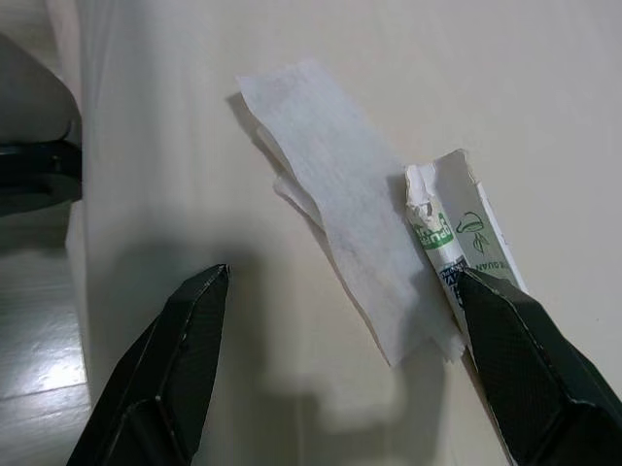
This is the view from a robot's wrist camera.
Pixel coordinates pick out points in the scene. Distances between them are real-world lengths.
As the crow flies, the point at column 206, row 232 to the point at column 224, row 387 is 0.042 metres.
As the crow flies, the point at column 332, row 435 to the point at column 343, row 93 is 0.109 metres.
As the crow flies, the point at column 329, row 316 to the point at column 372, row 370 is 0.019 metres.
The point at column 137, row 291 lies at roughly 0.103 metres from the camera.
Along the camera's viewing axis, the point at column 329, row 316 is 0.114 metres out.
